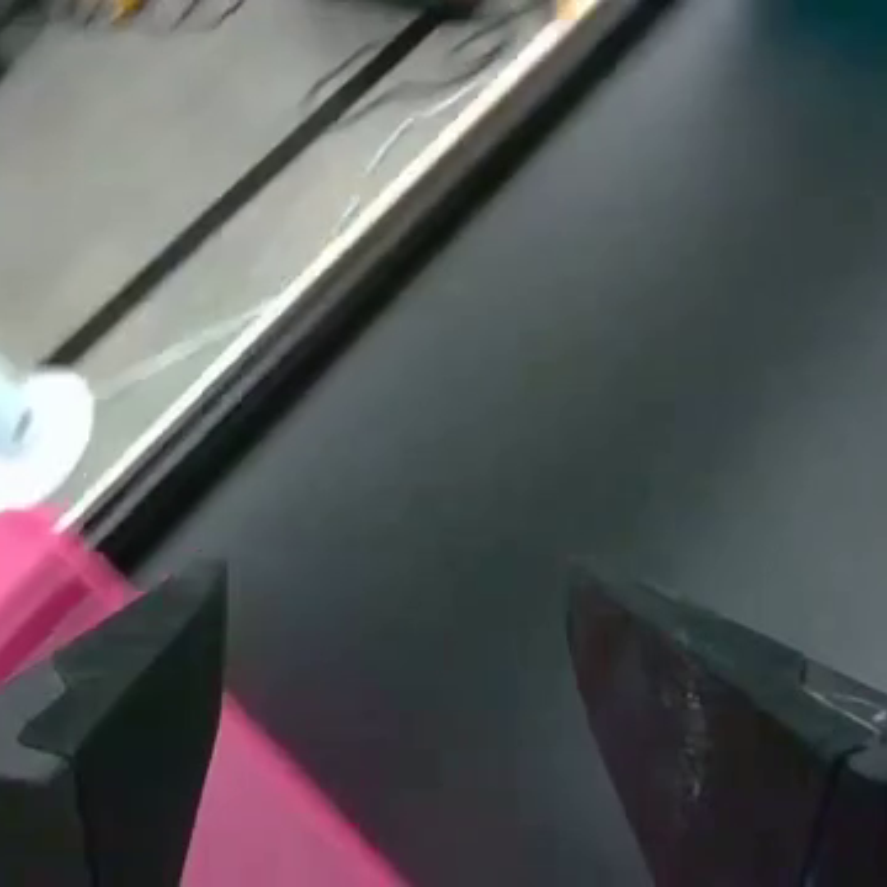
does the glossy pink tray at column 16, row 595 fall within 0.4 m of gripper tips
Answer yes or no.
yes
